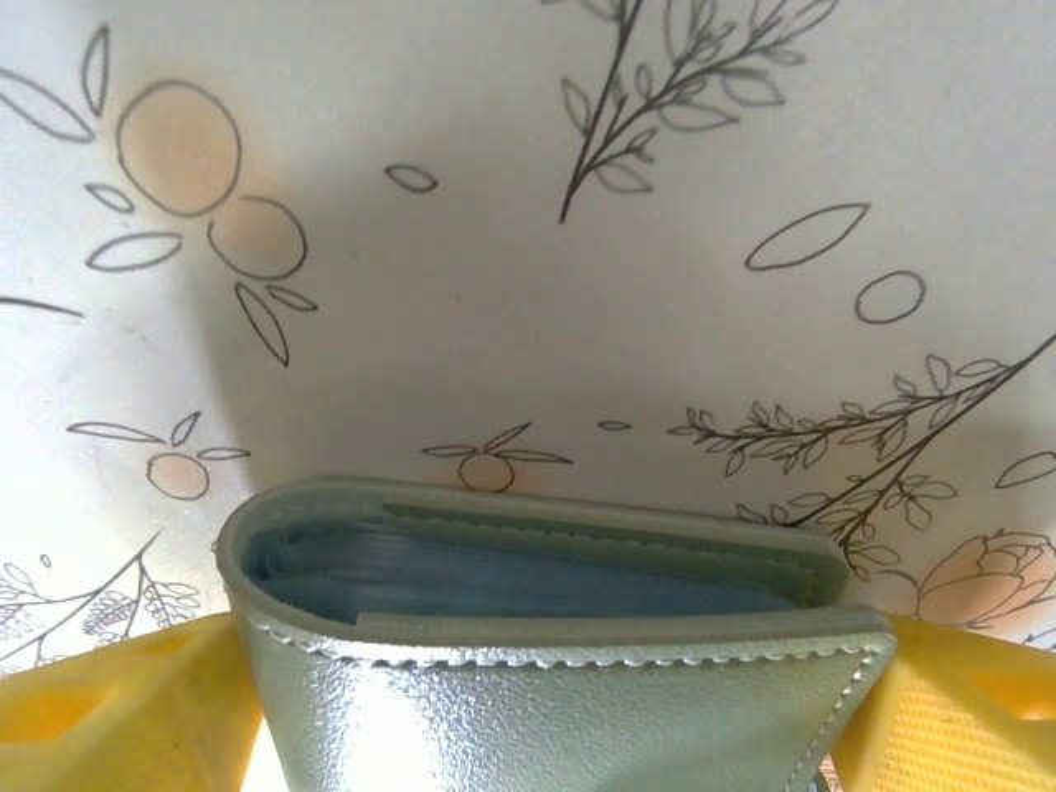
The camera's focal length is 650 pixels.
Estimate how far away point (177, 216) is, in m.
0.064
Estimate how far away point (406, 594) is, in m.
0.080
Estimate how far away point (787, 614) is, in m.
0.073
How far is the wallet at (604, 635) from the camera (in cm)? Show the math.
Physical size: about 7.3 cm
Edge pixels: (243, 635), (891, 635)
Size in the image = 891 - 243 = 648 px
Depth = focal length * physical size / size in the image = 650 * 7.3 / 648 = 7.3 cm
